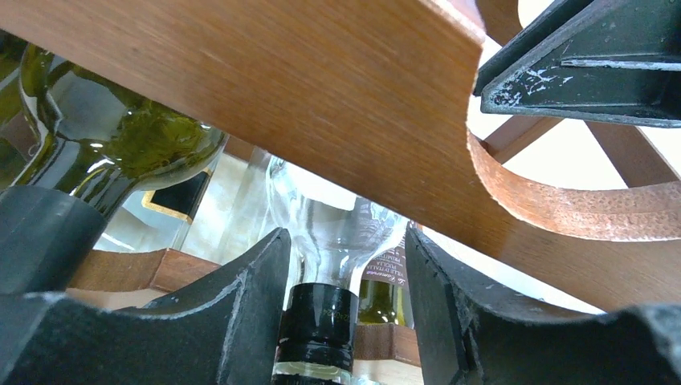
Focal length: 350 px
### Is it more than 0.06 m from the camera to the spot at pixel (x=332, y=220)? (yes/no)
Yes

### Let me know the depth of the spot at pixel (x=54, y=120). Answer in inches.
4.4

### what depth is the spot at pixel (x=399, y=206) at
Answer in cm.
7.1

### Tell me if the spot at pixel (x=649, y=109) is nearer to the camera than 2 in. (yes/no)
No

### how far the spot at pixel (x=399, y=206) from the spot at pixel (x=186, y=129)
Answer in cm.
9.8

